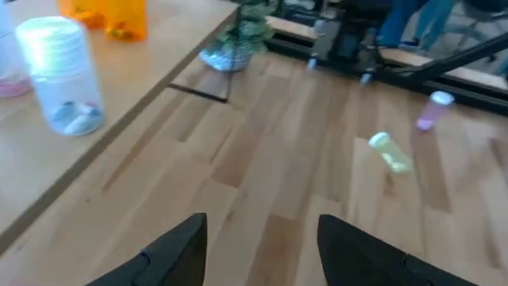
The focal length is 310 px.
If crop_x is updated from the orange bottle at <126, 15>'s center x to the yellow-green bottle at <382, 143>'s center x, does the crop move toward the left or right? right
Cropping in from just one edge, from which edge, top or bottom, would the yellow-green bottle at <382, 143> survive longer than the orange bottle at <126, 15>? top
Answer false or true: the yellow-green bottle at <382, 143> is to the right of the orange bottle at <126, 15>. true
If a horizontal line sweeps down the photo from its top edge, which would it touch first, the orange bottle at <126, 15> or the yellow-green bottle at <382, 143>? the orange bottle
